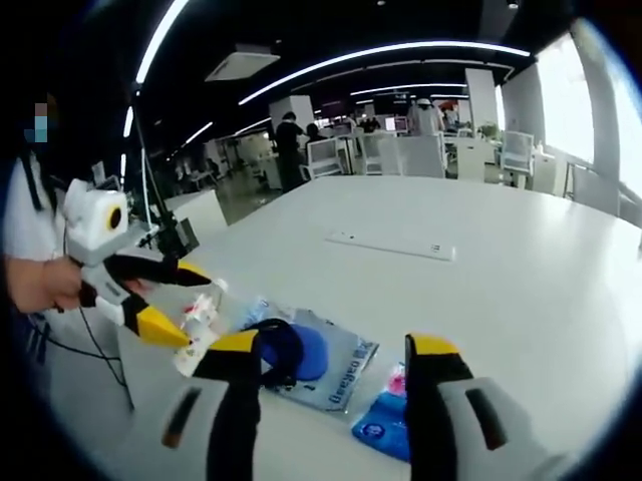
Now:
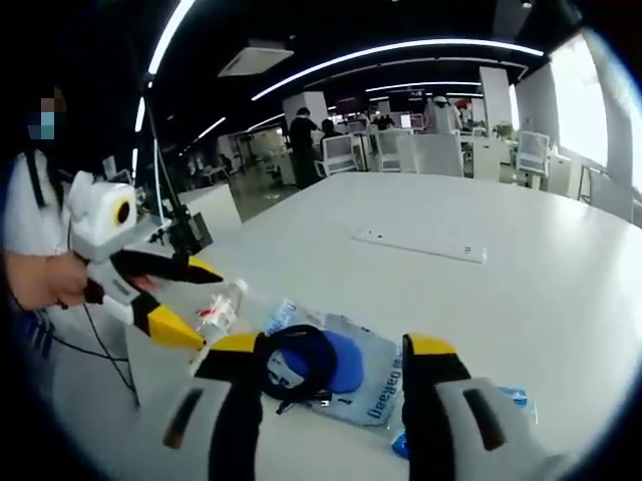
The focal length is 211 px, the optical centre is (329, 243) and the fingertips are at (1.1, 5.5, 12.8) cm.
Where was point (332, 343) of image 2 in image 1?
[300, 335]
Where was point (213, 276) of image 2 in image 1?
[201, 278]
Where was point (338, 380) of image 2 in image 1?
[303, 368]
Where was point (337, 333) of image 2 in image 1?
[305, 326]
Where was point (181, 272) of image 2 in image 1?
[170, 274]
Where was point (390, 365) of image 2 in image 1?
[351, 355]
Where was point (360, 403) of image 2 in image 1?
[323, 389]
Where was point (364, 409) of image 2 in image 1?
[326, 395]
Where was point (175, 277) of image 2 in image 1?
[165, 280]
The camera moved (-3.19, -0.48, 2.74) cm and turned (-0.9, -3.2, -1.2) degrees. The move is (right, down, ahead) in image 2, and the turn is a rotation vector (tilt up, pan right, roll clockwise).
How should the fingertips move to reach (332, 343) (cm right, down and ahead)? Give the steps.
Same point in image 1: (300, 335)
Lens distortion: too large to triangulate
Estimated depth ≈ 24.6 cm
Right of the camera ≈ 0.4 cm
Down from the camera ≈ 12.7 cm
From the fingertips = (right, down, depth) - fingertips = (0.4, 12.7, 24.6) - (1.1, 5.5, 12.8) = (-0.7, 7.2, 11.8) cm
Between the fingers? no
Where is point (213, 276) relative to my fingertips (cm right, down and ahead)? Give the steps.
Same point in image 1: (201, 278)
Lens distortion: too large to triangulate
Estimated depth ≈ 21.9 cm
Right of the camera ≈ -13.7 cm
Down from the camera ≈ 3.8 cm
From the fingertips = (right, down, depth) - fingertips = (-13.7, 3.8, 21.9) - (1.1, 5.5, 12.8) = (-14.8, -1.7, 9.1) cm
Between the fingers? no
